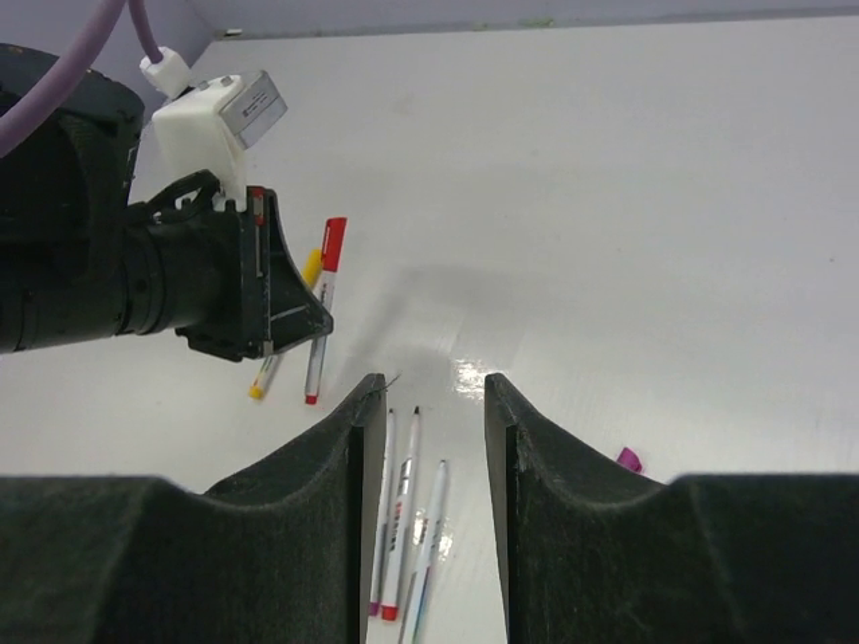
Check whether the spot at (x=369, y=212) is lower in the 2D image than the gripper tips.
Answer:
no
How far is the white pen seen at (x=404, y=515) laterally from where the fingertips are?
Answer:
left by 2.0 centimeters
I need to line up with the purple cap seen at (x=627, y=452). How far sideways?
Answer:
right by 11.4 centimeters
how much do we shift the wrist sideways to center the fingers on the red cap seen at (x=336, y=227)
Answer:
left by 7.4 centimeters
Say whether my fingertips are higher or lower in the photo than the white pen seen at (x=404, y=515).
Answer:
higher
